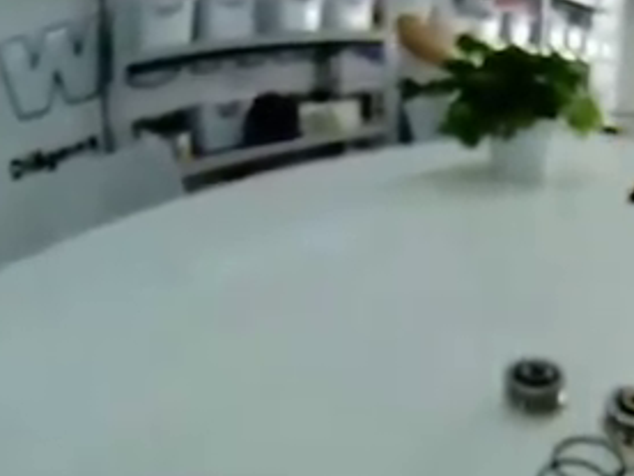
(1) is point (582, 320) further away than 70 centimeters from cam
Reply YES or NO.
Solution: NO.
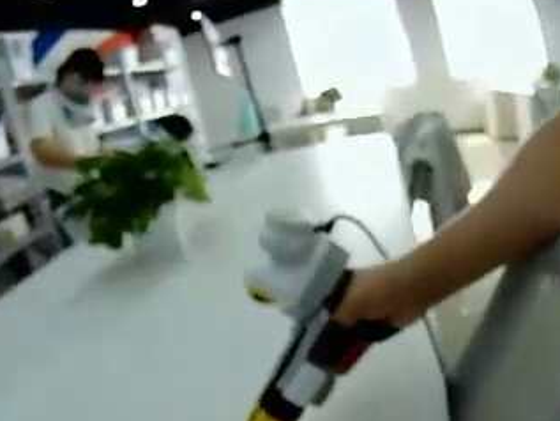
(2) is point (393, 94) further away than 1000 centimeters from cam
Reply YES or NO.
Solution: NO.
